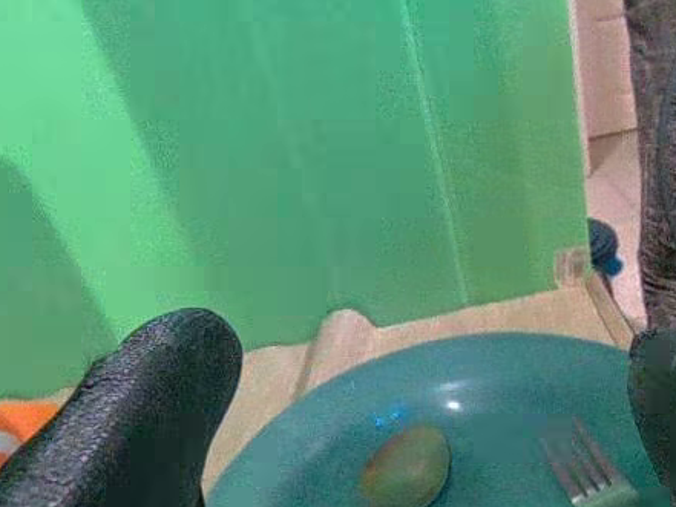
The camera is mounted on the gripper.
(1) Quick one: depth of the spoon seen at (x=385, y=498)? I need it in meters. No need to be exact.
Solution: Approximately 0.24 meters.
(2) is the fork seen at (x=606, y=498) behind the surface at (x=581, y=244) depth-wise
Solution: Nope.
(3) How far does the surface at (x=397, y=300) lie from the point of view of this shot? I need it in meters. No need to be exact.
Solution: Approximately 0.39 meters.
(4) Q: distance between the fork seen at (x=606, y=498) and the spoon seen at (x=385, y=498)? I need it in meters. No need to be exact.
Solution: Approximately 0.08 meters.
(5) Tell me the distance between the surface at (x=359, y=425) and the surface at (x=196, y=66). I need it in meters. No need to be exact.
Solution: Approximately 0.20 meters.
